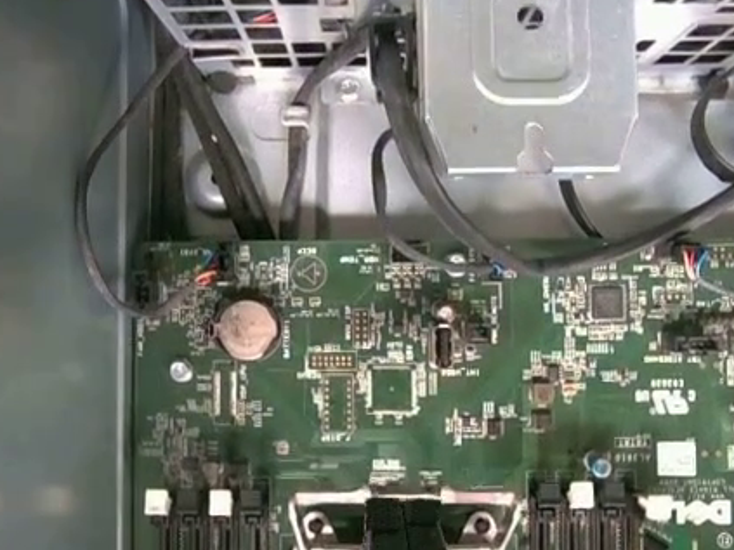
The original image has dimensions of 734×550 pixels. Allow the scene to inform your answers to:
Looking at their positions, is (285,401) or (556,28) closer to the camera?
(556,28)

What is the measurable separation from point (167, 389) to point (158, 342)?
0.016 metres

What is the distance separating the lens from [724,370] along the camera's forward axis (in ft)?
0.772

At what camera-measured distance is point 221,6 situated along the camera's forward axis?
0.192 meters

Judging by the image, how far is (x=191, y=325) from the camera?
0.778ft

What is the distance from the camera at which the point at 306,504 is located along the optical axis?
9.24 inches

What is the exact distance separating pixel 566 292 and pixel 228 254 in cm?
11.5

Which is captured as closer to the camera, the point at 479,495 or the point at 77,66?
the point at 77,66

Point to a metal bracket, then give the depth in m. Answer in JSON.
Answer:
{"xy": [521, 9], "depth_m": 0.156}

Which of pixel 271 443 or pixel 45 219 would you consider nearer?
pixel 45 219

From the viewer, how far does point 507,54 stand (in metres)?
0.155

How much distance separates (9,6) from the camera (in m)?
0.161

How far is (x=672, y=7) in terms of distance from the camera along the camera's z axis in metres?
0.195

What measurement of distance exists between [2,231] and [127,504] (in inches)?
4.52

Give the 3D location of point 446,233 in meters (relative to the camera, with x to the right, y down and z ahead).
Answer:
(0.028, -0.015, 0.247)

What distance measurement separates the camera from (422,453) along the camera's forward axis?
0.235 m

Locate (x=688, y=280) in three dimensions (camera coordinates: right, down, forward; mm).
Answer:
(110, 2, 236)

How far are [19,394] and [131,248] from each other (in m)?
0.079
